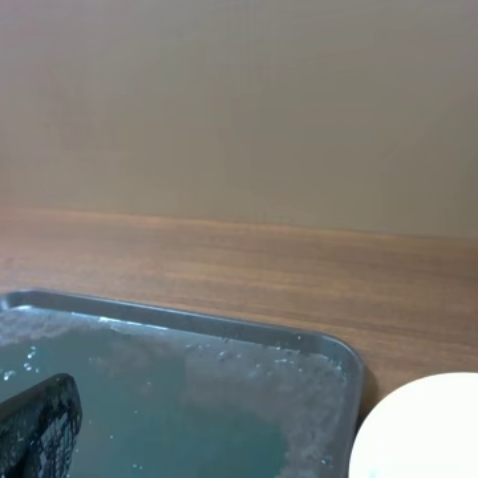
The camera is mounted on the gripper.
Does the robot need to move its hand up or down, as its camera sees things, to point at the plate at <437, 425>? down
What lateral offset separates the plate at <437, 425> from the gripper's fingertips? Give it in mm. right by 105
